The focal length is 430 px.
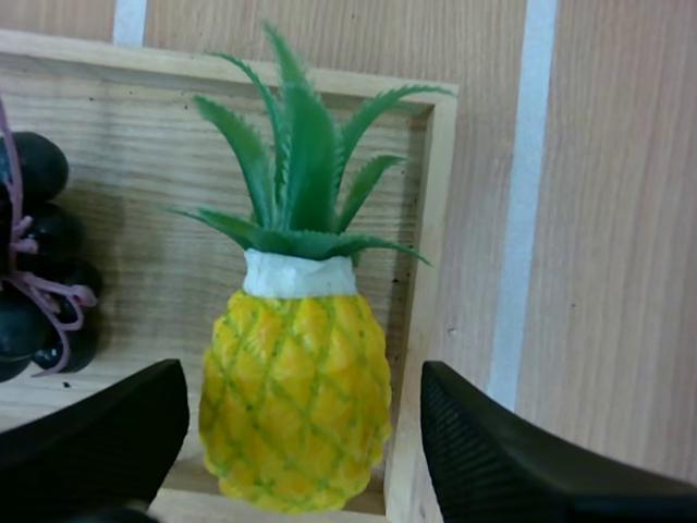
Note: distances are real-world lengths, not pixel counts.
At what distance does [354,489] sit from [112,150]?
14.7 centimetres

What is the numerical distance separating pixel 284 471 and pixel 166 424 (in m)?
0.032

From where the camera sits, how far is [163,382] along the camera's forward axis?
0.106 metres

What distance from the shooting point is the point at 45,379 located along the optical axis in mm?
163

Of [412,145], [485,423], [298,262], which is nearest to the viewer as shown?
[485,423]

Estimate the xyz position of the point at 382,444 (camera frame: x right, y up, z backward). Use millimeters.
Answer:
(9, -52, -122)

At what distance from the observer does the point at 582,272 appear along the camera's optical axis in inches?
6.64

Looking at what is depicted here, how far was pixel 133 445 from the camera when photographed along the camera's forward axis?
9.0cm

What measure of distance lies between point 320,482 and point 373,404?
0.076 feet

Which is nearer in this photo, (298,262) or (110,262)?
(298,262)

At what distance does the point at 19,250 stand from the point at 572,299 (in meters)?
0.192

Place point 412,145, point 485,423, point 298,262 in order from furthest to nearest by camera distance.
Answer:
point 412,145 → point 298,262 → point 485,423

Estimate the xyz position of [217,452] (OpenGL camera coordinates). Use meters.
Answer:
(-0.036, -0.050, -0.112)

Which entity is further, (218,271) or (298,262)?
(218,271)

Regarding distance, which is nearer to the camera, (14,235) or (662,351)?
(14,235)

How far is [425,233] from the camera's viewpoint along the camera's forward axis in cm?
14.6

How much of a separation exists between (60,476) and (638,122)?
21.0cm

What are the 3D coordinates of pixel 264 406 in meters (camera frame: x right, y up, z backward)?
(-0.022, -0.035, -0.105)

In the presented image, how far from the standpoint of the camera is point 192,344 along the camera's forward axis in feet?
0.534

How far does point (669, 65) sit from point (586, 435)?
0.151 meters

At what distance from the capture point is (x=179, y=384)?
0.379 ft

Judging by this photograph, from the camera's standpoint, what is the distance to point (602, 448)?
17.1cm

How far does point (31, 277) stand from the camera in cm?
12.8
